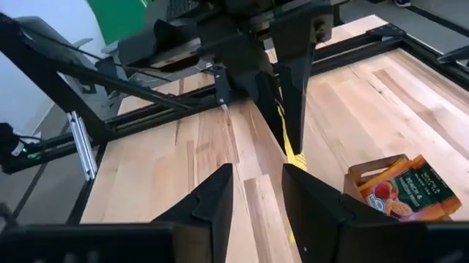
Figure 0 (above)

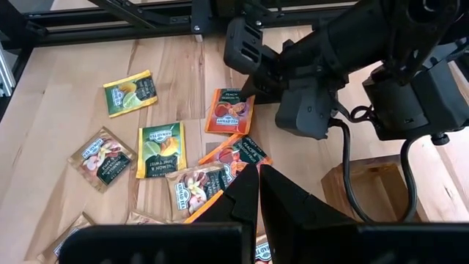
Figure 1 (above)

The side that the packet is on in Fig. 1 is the left.
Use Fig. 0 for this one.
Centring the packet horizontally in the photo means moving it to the left.
